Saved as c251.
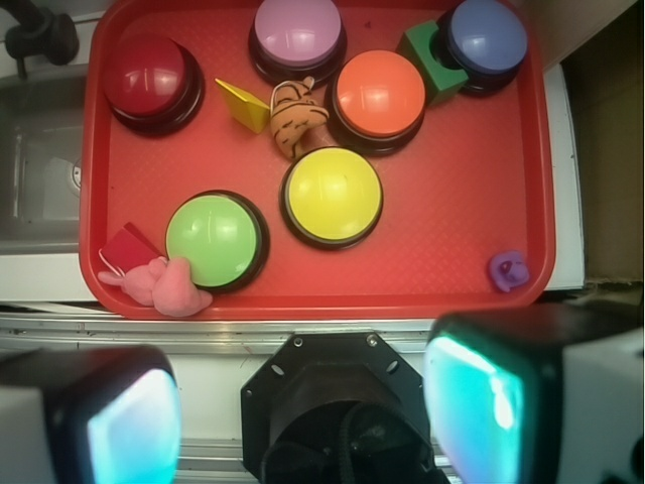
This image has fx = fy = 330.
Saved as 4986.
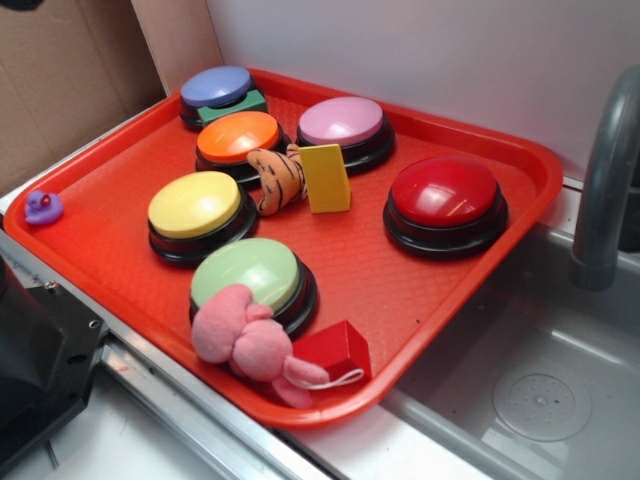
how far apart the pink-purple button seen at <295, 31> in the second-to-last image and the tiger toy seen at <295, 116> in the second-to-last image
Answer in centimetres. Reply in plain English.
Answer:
That's roughly 7.5 cm.
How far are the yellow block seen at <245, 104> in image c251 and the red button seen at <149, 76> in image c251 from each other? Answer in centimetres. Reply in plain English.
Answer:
Best guess: 9.0 cm.
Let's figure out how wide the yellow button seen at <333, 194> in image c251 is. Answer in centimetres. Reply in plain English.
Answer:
Around 8.1 cm across.
